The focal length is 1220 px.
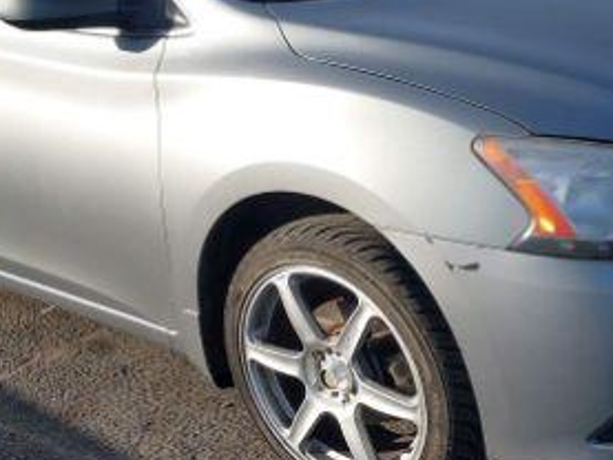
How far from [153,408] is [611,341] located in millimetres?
1646

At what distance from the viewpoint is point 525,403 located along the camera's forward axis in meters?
2.51

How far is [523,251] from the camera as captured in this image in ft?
7.95

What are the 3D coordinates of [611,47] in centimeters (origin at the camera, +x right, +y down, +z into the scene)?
(68, -41, 271)

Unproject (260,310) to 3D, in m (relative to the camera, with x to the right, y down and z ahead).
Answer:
(-0.11, 0.20, 3.01)

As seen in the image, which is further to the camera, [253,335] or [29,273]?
[29,273]

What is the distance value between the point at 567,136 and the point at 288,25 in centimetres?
79

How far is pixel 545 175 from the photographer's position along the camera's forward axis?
2439 millimetres

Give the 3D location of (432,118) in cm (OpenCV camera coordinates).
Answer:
(26, -23, 255)

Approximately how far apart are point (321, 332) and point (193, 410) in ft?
2.64

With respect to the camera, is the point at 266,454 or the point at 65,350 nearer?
the point at 266,454

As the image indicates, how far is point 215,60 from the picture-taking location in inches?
116

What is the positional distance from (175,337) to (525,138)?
47.4 inches

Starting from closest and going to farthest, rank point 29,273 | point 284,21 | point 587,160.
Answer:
1. point 587,160
2. point 284,21
3. point 29,273

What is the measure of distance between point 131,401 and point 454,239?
1509 millimetres

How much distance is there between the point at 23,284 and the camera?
3702 millimetres

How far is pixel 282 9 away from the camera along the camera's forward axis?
2977 millimetres

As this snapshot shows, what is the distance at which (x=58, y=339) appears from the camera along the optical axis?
4112 mm

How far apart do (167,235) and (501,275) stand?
997 millimetres

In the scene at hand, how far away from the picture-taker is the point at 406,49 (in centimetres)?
273

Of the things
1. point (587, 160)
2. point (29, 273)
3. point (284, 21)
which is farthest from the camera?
point (29, 273)

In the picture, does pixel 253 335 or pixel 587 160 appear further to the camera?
pixel 253 335

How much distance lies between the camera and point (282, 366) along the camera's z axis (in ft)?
9.89
